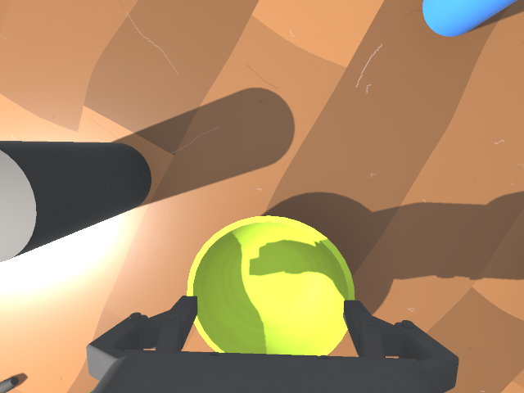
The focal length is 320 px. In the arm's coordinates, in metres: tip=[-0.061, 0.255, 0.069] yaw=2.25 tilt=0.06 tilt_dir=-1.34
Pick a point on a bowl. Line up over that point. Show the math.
Bowl: pixel (270, 289)
Going straight down, the gripper lands at: (273, 282)
Error right in the picture ≈ -0.001 m
Error up in the picture ≈ -0.004 m
Picture right, in the arm's axes = (cos(yaw), sin(yaw)) = (cos(2.25), sin(2.25)) = (-0.628, 0.778)
Picture up, in the arm's axes = (-sin(yaw), cos(yaw)) = (-0.778, -0.628)
Move = error right * picture right + error up * picture up = -0.001 * (-0.628, 0.778) + (-0.004) * (-0.778, -0.628) = (0.004, 0.002) m
Goal = tip + move = (-0.061, 0.255) + (0.004, 0.002) = (-0.057, 0.257) m
Distance to move = sqrt(0.004^2 + 0.002^2) = 0.004 m
Lined up to begin with (within 0.02 m)? 0.004 < 0.02, so yes
